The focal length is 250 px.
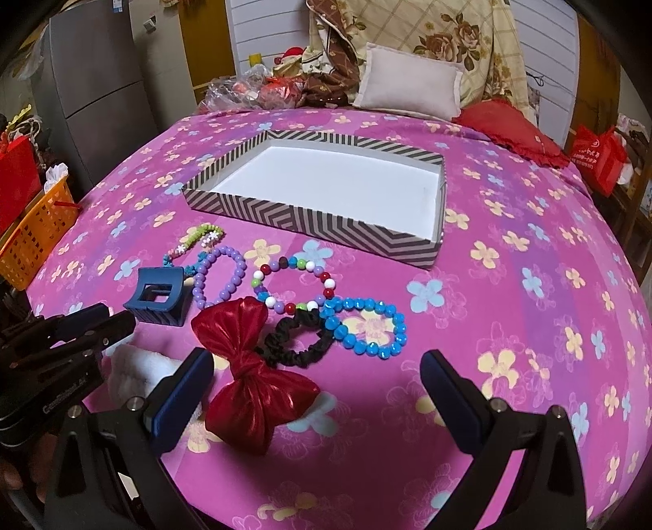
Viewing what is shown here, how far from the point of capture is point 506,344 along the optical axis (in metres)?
0.17

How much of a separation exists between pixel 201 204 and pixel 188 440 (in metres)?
0.28

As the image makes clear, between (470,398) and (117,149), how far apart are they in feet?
5.26

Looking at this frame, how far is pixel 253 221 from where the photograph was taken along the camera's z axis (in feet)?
0.94

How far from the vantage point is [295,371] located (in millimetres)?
175

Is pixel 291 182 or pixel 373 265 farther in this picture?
pixel 291 182

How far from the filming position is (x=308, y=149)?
415mm

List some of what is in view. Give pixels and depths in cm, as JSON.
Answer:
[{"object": "shiny red fabric bow", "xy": [253, 367], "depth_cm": 15.0}]

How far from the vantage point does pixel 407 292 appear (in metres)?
0.21

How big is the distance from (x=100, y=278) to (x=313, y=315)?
31.5 centimetres

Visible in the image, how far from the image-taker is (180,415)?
7.3cm

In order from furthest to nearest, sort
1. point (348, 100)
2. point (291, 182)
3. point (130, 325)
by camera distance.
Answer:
point (348, 100) > point (291, 182) > point (130, 325)

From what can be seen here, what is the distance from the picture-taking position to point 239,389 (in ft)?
0.48

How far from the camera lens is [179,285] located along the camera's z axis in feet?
0.68

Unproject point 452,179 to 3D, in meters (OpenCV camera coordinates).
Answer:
(0.228, -0.165, 0.343)

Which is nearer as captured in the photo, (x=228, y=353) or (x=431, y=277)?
(x=228, y=353)

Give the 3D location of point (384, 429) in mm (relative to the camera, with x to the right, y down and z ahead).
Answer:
(48, 103, 143)

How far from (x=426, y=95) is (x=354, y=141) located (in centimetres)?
62.5
